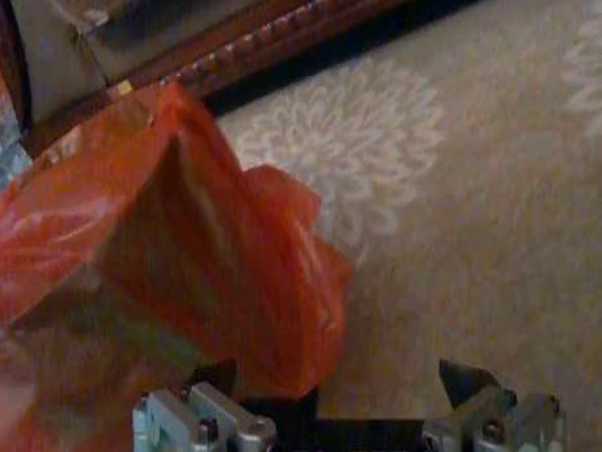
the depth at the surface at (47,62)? 87.8 cm.
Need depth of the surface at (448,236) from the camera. 50.2 cm.
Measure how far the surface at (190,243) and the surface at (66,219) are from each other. 8.5 cm.
